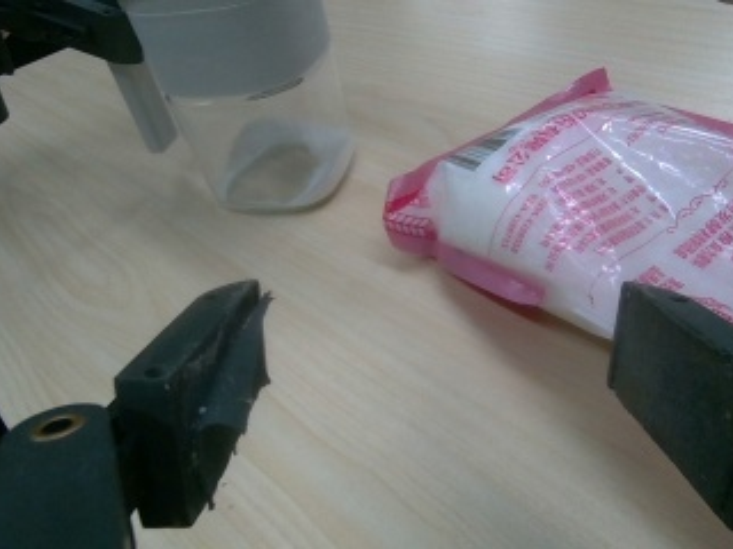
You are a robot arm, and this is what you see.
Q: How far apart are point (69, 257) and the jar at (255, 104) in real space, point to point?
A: 139 mm
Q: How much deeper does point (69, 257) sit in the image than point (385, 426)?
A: 109 mm
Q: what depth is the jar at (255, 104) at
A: 233 mm
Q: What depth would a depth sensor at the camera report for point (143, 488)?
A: 71 mm
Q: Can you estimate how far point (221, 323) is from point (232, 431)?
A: 18 mm
